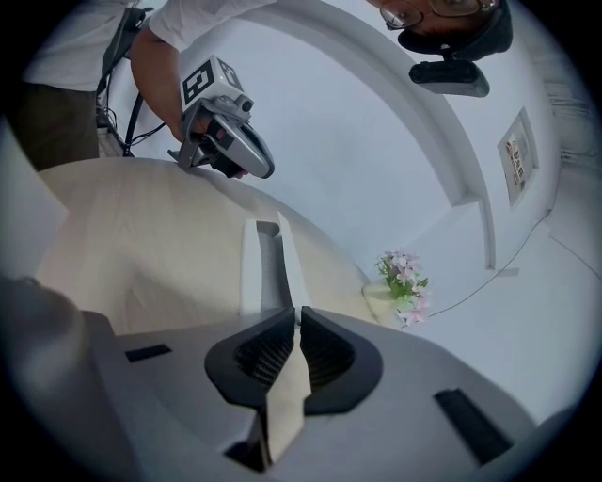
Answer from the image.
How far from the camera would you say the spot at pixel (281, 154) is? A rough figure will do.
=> Close to 61 cm.
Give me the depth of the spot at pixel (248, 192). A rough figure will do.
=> 29 cm.
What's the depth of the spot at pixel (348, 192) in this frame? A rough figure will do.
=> Its depth is about 66 cm.
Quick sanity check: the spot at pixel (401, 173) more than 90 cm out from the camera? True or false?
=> false
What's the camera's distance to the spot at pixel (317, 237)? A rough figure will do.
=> Somewhere near 42 cm.
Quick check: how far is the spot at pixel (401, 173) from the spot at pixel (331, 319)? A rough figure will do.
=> Roughly 76 cm.
